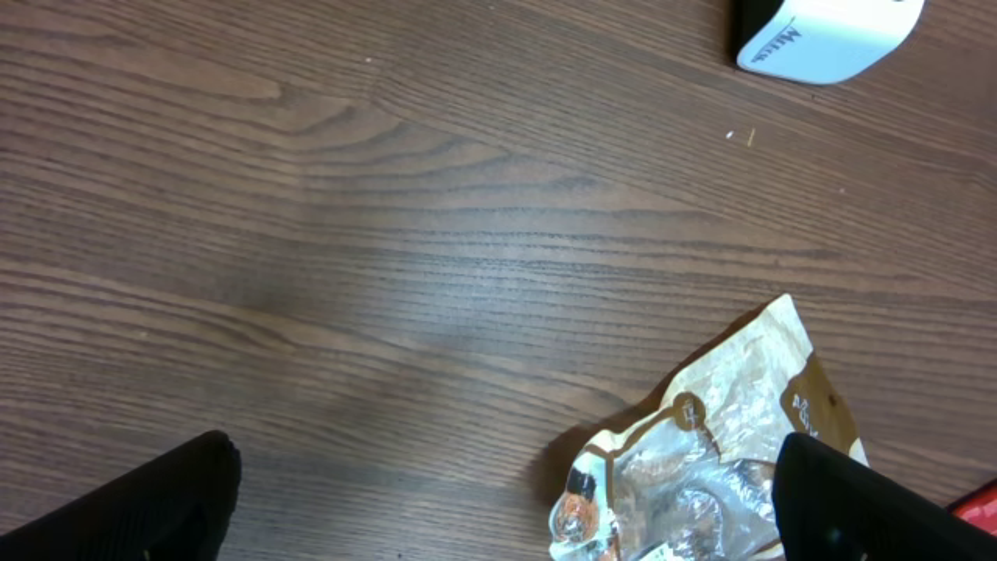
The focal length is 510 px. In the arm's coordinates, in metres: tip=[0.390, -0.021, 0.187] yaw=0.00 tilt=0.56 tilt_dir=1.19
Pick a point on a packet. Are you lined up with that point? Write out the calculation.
Packet: at (665, 499)
Going straight down, the gripper lands at: (418, 363)
Offset right in the picture ≈ 0.142 m
Offset up in the picture ≈ -0.079 m
Picture right, in the arm's axes = (cos(yaw), sin(yaw)) = (cos(0.00), sin(0.00)) = (1.000, 0.000)
Picture up, in the arm's axes = (-sin(yaw), cos(yaw)) = (0.000, 1.000)
Move = offset right × picture right + offset up × picture up = 0.142 × (1.000, 0.000) + (-0.079) × (0.000, 1.000) = (0.142, -0.079) m
New position = tip + move = (0.390, -0.021) + (0.142, -0.079) = (0.532, -0.100) m
Length of the move = √(0.142² + (-0.079)²) = 0.162 m
Lined up (within 0.02 m)? 0.162 ≥ 0.02, so no
